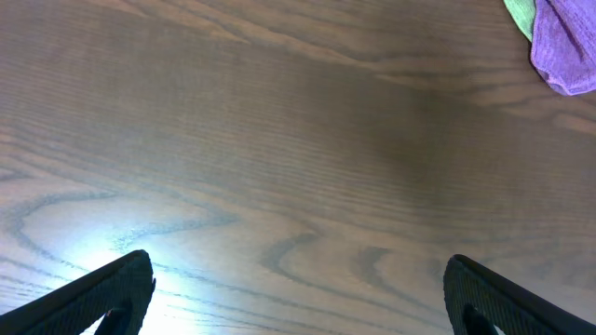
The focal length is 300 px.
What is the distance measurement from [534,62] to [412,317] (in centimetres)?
32.0

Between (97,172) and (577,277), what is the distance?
0.52 metres

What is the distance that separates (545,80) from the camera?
35.0cm

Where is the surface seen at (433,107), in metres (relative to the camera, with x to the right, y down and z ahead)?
(0.154, -0.065, 0.335)

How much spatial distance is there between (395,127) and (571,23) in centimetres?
23.6

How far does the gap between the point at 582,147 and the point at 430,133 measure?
194mm

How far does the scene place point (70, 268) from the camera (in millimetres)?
271

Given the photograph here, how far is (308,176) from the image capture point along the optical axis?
308 millimetres

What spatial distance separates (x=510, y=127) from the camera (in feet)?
1.13

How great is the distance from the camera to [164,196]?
0.29 metres

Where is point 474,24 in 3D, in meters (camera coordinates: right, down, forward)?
(0.212, -0.167, 0.354)

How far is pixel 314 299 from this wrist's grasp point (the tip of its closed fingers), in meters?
0.22

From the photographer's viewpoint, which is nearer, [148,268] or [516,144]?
[148,268]

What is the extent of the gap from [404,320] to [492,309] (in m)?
0.27

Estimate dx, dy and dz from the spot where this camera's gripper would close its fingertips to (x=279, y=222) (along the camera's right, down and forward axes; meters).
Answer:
(-0.015, 0.021, 0.205)

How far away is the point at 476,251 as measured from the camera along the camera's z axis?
323mm

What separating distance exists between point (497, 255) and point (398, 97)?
0.669 feet

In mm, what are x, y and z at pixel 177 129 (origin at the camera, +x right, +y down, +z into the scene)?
(-116, -36, 296)

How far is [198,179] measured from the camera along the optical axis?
0.964 ft

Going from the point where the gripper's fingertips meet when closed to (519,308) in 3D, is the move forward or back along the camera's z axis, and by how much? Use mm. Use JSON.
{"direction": "back", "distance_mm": 31}

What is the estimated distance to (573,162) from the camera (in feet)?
1.15

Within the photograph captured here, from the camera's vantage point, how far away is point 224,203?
29.5 centimetres

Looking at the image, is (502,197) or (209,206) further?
(502,197)

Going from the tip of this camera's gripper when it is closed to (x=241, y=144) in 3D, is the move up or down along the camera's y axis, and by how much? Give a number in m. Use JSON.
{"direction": "up", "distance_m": 0.056}

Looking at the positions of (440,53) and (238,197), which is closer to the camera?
(238,197)

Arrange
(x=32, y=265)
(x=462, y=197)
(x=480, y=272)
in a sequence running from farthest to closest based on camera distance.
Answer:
(x=462, y=197), (x=32, y=265), (x=480, y=272)

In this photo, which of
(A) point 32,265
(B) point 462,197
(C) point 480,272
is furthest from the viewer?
(B) point 462,197
